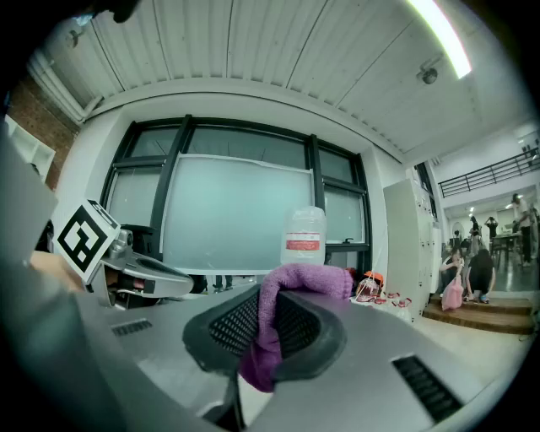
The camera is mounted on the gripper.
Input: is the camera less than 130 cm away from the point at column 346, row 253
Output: nope
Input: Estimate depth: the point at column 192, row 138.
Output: 127.2 cm
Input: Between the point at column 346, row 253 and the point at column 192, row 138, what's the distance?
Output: 267.4 cm
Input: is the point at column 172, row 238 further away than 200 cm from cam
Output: nope
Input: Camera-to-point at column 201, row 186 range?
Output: 118.5 cm
